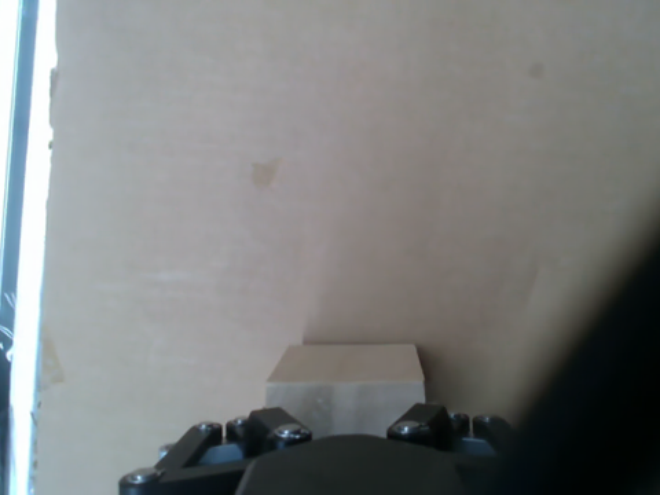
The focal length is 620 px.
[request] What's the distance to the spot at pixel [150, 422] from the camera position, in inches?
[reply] 12.0 in
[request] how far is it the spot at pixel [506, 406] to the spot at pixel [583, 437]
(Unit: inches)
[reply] 1.6 in
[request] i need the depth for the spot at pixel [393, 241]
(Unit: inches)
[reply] 11.4 in
